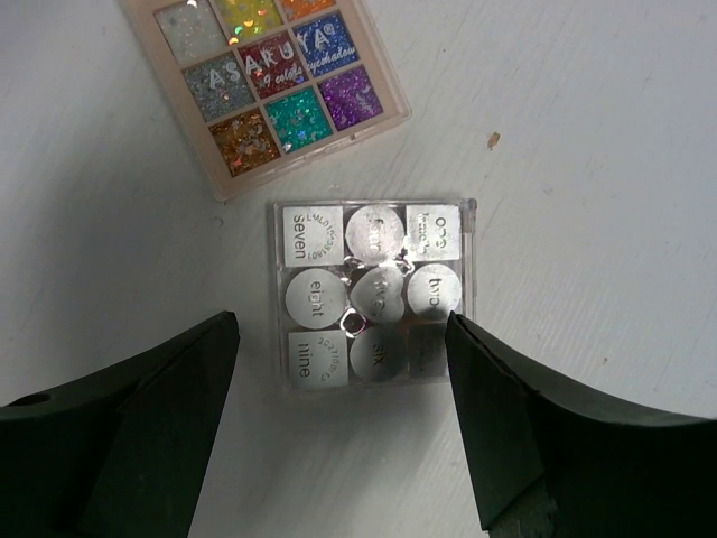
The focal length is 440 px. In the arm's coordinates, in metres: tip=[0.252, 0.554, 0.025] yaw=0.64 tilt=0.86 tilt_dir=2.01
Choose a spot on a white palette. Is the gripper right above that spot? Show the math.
White palette: at (375, 294)
Spot straight below the gripper: (340, 324)
Error right in the picture ≈ 0.013 m
Error up in the picture ≈ 0.010 m
Picture right, in the arm's axes = (cos(yaw), sin(yaw)) = (cos(0.64), sin(0.64)) = (0.802, 0.597)
Picture up, in the arm's axes = (-sin(yaw), cos(yaw)) = (-0.597, 0.802)
Move = error right × picture right + error up × picture up = 0.013 × (0.802, 0.597) + 0.010 × (-0.597, 0.802) = (0.004, 0.016) m
Goal = tip + move = (0.252, 0.554) + (0.004, 0.016) = (0.256, 0.570) m
Distance to move = √(0.004² + 0.016²) = 0.016 m
Lined up (within 0.02 m)? 0.016 < 0.02, so yes
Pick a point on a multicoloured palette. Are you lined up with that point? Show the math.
Multicoloured palette: at (269, 79)
Spot straight below the gripper: (340, 324)
Error right in the picture ≈ -0.022 m
Error up in the picture ≈ 0.080 m
Picture right, in the arm's axes = (cos(yaw), sin(yaw)) = (cos(0.64), sin(0.64)) = (0.802, 0.597)
Picture up, in the arm's axes = (-sin(yaw), cos(yaw)) = (-0.597, 0.802)
Move = error right × picture right + error up × picture up = -0.022 × (0.802, 0.597) + 0.080 × (-0.597, 0.802) = (-0.065, 0.051) m
Goal = tip + move = (0.252, 0.554) + (-0.065, 0.051) = (0.187, 0.605) m
Distance to move = √((-0.065)² + 0.051²) = 0.083 m
Lined up (within 0.02 m)? 0.083 ≥ 0.02, so no
